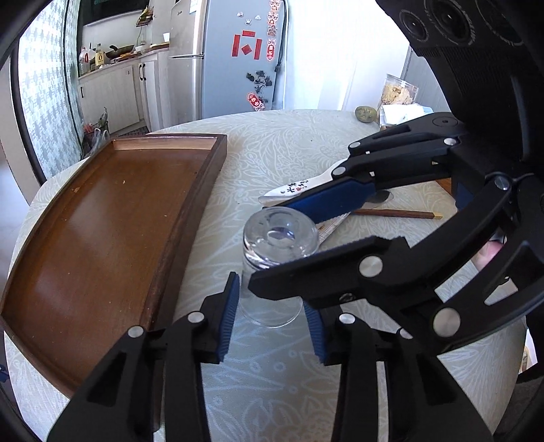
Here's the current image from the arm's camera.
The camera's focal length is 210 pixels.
Question: does the camera sit more than 34 cm from point x=183, y=153
(1) No (2) Yes
Answer: 1

Question: does the camera sit more than 10 cm from point x=408, y=214
(1) No (2) Yes
Answer: 2

Question: does the camera sit more than 54 cm from point x=349, y=88
(1) Yes (2) No
Answer: 1

Question: does the camera sit more than 10 cm from the wooden chopstick at x=397, y=213
(1) Yes (2) No
Answer: 1

Question: does the camera sit more than 17 cm from the white cloth at x=403, y=114
(1) Yes (2) No
Answer: 1

Question: does the camera sit more than 6.8 cm from point x=109, y=293
(1) No (2) Yes
Answer: 2

Question: Find the depth of point x=210, y=386.
(1) 8.9 cm (2) 5.3 cm
Answer: 1

Question: Which object, point x=272, y=154 or the fridge at x=237, y=57, has more distance to the camera?
(1) point x=272, y=154 (2) the fridge at x=237, y=57
Answer: 2

